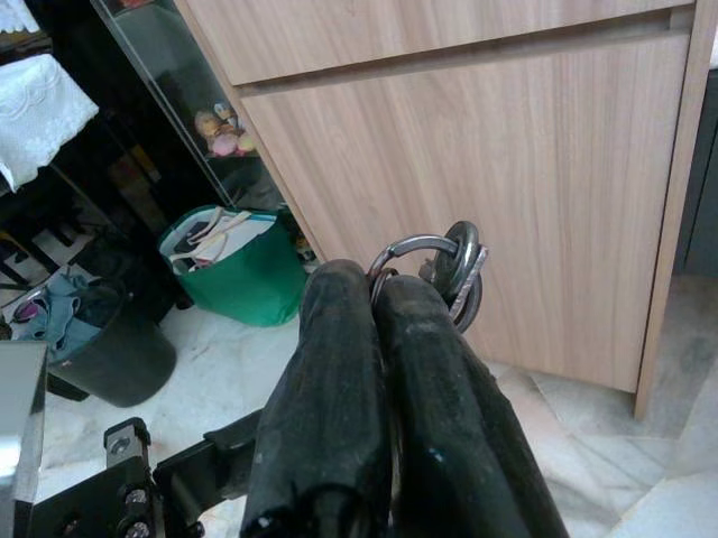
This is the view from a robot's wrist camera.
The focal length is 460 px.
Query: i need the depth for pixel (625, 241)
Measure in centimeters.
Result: It's about 53 centimeters away.
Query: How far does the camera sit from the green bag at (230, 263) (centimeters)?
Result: Close to 119 centimeters.
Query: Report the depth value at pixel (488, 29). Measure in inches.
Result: Roughly 17 inches.
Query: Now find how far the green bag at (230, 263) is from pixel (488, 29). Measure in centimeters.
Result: About 92 centimeters apart.
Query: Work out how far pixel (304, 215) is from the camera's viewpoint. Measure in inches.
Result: I'd estimate 32 inches.
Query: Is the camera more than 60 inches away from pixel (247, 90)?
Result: No.
